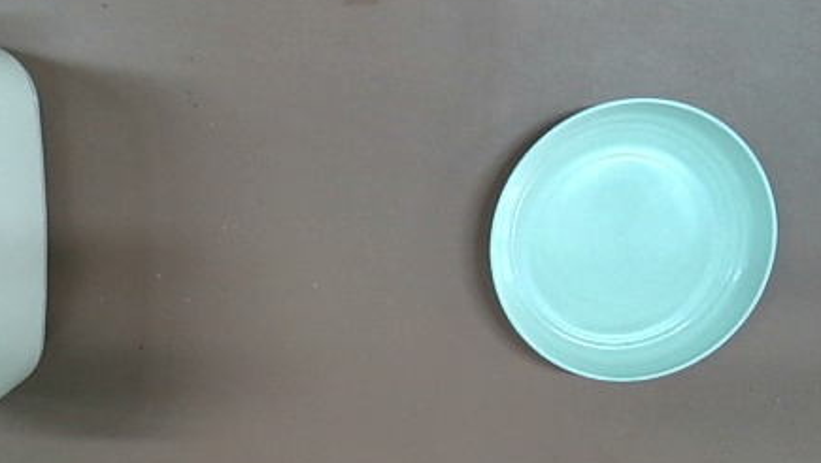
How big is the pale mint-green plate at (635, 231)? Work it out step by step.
Real size: about 19.9 cm
Opposite edges: (491, 240), (776, 240)
Apparent size = 776 - 491 = 285 px
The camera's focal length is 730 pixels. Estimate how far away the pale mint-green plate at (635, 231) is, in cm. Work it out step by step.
Distance from the camera = focal length * real size / apparent size = 730 * 19.9 / 285 = 51.0 cm
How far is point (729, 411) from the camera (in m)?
0.552
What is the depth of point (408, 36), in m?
0.505
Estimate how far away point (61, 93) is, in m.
0.516
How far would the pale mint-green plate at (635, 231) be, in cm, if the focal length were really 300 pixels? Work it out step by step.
Distance from the camera = focal length * real size / apparent size = 300 * 19.9 / 285 = 20.9 cm
